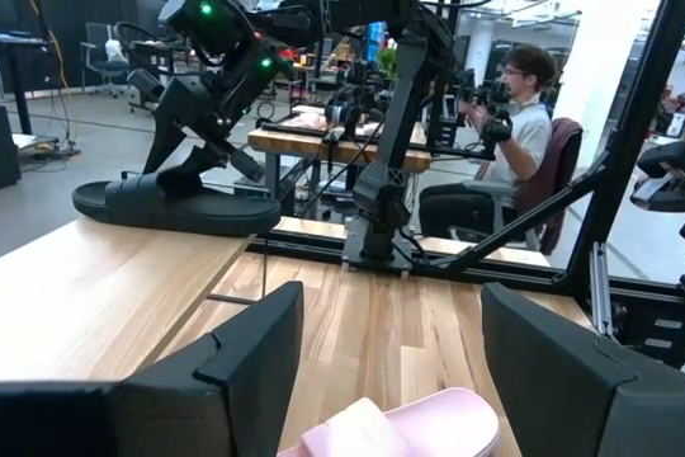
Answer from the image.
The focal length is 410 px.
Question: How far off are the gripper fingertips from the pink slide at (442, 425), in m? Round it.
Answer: 0.36

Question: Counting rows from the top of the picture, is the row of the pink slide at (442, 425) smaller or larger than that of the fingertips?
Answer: larger

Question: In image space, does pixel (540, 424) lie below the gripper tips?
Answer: yes

